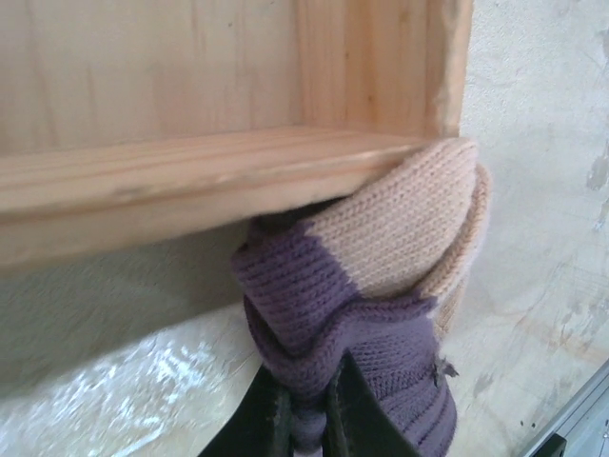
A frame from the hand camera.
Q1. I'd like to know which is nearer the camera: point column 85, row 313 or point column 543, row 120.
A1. point column 85, row 313

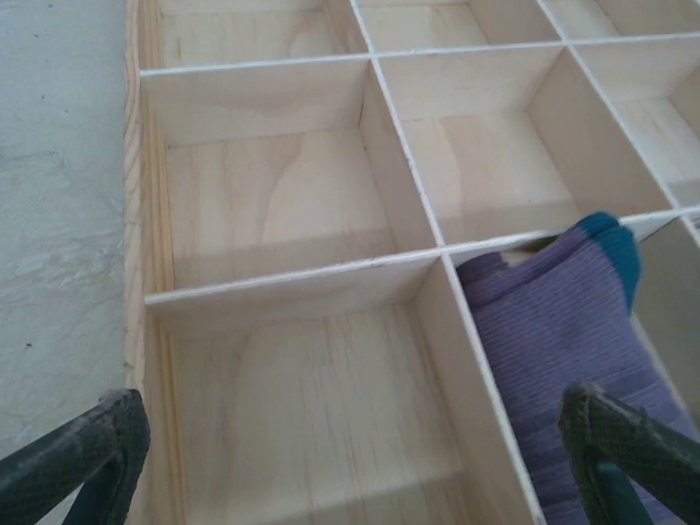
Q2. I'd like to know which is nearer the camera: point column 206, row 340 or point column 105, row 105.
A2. point column 206, row 340

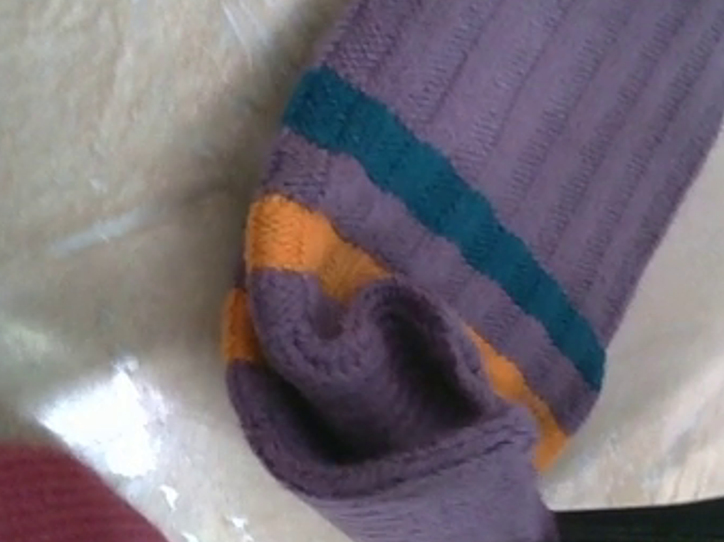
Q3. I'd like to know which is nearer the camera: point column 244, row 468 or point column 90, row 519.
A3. point column 90, row 519

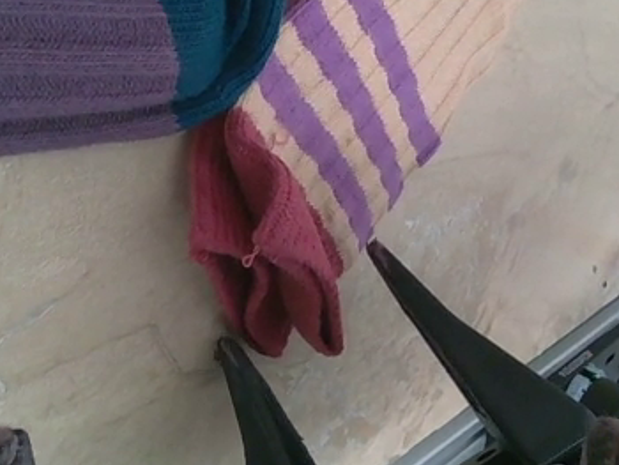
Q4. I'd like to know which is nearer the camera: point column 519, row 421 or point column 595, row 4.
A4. point column 519, row 421

